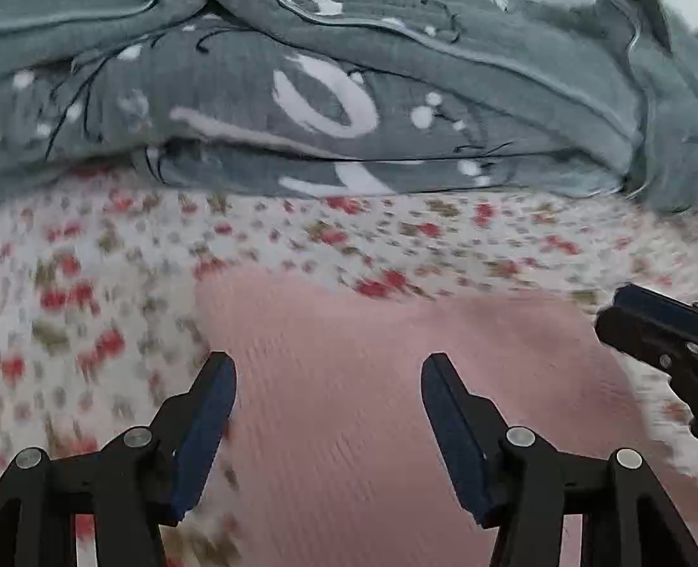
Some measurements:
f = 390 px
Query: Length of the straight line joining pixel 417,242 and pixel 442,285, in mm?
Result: 48
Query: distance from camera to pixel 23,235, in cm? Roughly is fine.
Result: 25
